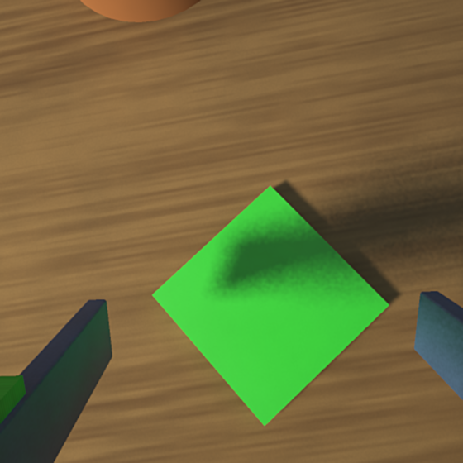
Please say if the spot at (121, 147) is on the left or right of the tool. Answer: Left!
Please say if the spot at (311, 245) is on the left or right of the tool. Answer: Right!
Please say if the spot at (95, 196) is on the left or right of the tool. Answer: Left!
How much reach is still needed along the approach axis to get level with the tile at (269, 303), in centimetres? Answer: 3.5 centimetres ahead.
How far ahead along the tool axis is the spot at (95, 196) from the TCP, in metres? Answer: About 0.069 metres along the axis.
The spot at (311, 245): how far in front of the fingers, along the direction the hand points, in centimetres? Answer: About 4.3 centimetres.
